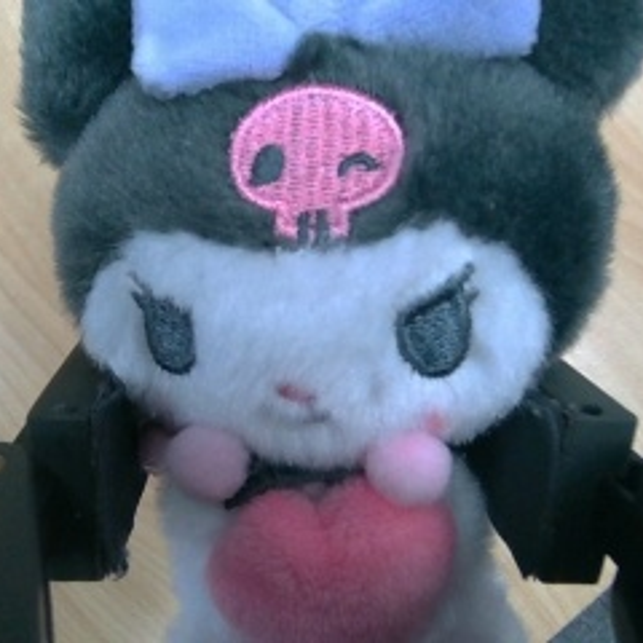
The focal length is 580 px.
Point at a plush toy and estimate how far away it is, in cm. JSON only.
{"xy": [338, 191], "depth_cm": 6.3}
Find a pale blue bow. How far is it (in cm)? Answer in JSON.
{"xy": [207, 41], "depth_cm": 6.1}
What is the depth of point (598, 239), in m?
0.066
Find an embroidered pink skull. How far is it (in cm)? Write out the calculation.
Location: (317, 146)
Endpoints: (265, 207), (373, 99)
Size in pixels = √((373 - 265)² + (207 - 99)²) = 153 px
Physical size ≈ 1.6 cm
Distance = focal length × physical size / size in pixels = 580 × 1.6 / 153 = 6.1 cm
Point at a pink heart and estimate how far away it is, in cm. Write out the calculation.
Location: (330, 566)
Endpoints: (210, 561), (451, 561)
Size in pixels = 451 - 210 = 241 px
Physical size ≈ 3.1 cm
Distance = focal length × physical size / size in pixels = 580 × 3.1 / 241 = 7.5 cm
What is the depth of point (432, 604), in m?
0.072
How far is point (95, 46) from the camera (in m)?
0.066
